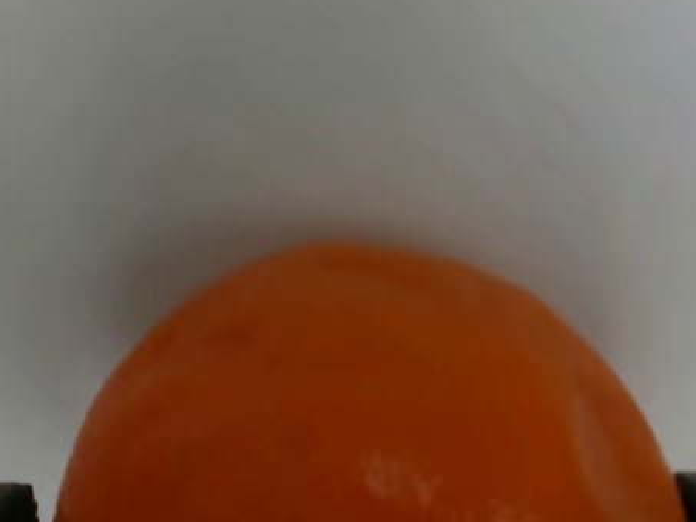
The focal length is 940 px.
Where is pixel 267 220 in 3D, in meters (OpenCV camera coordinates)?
(-0.011, -0.006, 0.126)

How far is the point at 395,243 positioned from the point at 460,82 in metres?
0.023

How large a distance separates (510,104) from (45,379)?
2.94 inches

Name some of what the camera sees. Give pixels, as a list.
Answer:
- tangerine (369, 447)

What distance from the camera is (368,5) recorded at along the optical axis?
116mm

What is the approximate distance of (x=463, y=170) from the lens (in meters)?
0.123

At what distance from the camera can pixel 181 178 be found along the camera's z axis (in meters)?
0.124

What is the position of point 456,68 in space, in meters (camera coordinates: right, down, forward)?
(0.013, -0.024, 0.119)

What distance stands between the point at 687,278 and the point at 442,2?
0.049 meters

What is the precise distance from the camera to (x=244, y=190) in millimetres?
125

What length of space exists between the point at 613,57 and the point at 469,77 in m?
0.017

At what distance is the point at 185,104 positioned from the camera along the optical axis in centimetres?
12.1

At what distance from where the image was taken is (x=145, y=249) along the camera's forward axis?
0.128 metres

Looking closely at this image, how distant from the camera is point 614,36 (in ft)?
0.383

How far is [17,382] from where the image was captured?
0.436 feet
